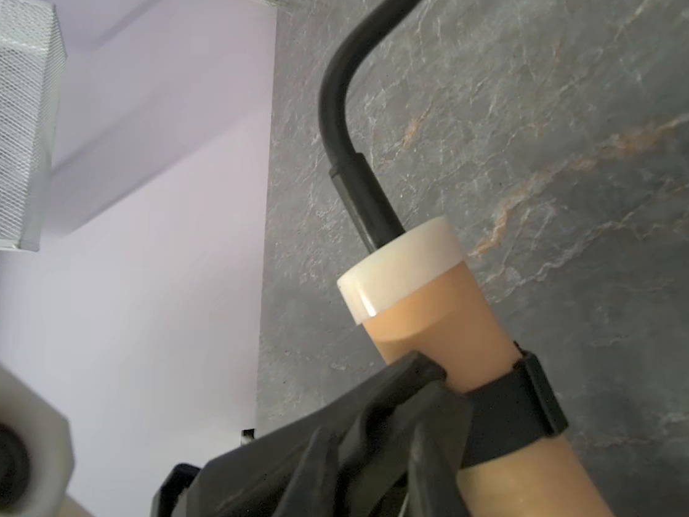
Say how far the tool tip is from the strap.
4 cm
